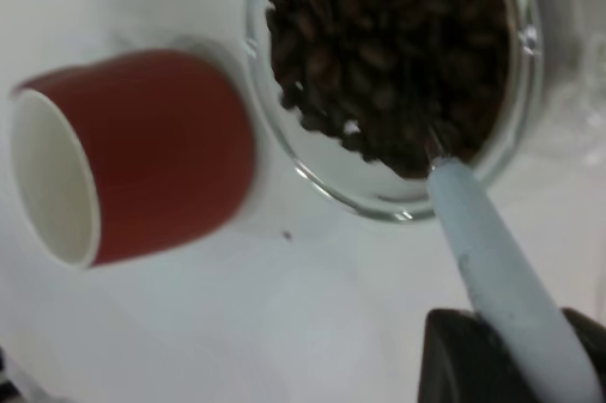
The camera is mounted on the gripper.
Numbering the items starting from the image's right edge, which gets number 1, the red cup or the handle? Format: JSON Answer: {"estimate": "the handle"}
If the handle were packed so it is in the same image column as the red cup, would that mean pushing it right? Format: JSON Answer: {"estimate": "no"}
